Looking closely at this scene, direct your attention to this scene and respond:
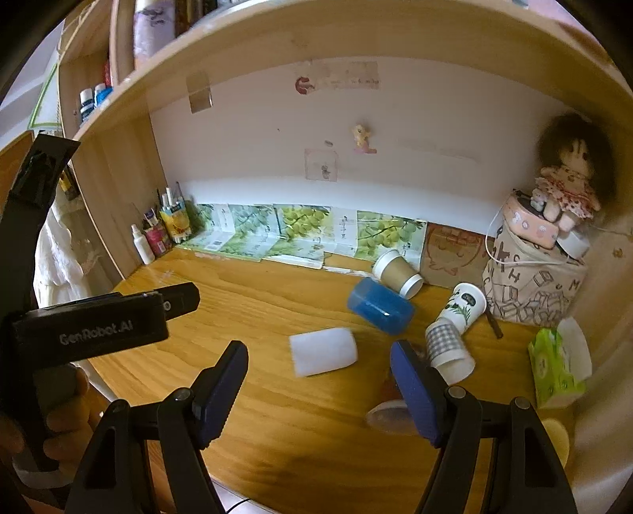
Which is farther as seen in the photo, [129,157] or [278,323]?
[129,157]

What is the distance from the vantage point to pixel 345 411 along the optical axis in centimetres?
30.7

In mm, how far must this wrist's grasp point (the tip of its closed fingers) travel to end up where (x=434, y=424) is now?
78

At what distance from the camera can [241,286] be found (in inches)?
20.53

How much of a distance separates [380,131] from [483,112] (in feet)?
0.68

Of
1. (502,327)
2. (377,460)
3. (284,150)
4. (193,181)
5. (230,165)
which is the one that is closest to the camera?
(377,460)

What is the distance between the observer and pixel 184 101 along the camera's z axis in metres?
0.45

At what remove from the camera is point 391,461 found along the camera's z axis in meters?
0.24

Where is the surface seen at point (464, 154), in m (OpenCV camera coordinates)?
(0.270, -0.233, 0.356)

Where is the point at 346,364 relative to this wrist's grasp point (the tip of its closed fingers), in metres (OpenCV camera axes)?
(0.036, 0.085, 0.203)

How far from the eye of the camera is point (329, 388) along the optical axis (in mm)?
338

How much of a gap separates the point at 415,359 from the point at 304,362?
249 millimetres

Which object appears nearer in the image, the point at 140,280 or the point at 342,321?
the point at 342,321

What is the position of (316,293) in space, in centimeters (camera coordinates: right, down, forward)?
(-0.7, 2.9, 49.0)

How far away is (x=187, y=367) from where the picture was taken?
14.54 inches

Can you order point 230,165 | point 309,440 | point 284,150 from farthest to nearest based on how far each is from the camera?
point 230,165
point 284,150
point 309,440

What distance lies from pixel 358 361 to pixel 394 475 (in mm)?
190

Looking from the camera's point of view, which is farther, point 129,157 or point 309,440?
point 129,157

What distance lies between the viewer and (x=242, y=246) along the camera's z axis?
0.64m

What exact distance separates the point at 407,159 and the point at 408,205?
0.327ft

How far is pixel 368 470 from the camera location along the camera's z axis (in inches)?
9.34

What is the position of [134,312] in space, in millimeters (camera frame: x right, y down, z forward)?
(-81, 15, 83)

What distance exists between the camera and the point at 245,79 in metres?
0.39

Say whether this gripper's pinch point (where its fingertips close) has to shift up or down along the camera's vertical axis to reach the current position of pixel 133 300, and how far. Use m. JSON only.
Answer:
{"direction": "up", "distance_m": 0.027}

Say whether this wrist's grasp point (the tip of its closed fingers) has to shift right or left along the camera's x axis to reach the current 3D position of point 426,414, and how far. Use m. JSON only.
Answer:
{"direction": "right", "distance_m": 0.035}

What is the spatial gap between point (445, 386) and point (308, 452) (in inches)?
10.81

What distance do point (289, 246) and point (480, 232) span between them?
46.3 centimetres
